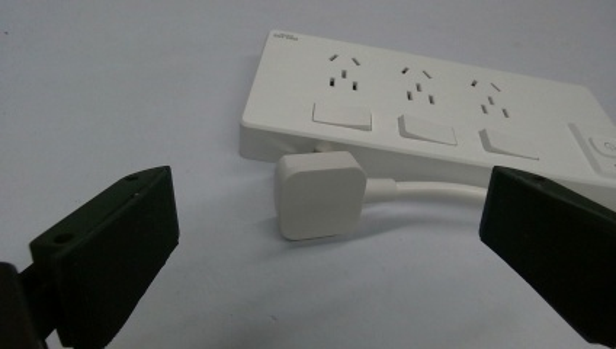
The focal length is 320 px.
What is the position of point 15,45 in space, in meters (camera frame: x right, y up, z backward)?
(-0.178, 0.078, -0.191)

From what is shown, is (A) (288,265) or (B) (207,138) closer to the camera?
(A) (288,265)

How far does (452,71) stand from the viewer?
197 millimetres

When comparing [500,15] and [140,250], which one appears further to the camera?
[500,15]

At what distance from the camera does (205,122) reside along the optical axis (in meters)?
0.18

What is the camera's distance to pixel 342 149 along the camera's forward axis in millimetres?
154

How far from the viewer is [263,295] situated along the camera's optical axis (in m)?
0.13

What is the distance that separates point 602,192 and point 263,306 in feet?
0.58

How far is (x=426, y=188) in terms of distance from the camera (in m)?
0.15

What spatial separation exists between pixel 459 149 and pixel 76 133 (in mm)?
195

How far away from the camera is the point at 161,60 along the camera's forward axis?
0.664 ft

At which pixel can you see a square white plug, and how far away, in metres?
(321, 195), 0.128 metres

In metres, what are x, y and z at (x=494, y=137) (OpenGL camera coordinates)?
(0.096, 0.019, -0.162)

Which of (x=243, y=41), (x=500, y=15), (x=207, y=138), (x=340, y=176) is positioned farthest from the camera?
(x=500, y=15)

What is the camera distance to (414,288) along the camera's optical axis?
137 mm

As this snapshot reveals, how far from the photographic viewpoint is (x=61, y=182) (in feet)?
0.47

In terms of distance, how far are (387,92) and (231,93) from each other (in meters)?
0.09

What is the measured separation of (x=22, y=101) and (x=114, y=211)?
0.518 ft
